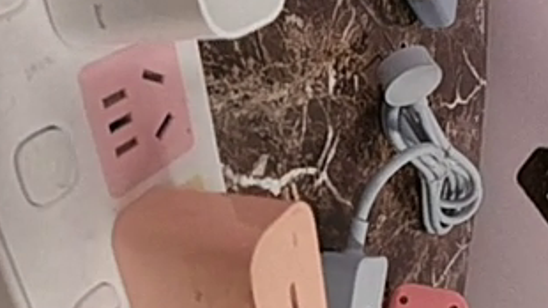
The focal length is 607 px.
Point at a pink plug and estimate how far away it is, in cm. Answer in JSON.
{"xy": [224, 286], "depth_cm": 12.8}
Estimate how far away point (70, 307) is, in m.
0.139
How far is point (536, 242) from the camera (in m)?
0.649
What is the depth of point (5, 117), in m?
0.118
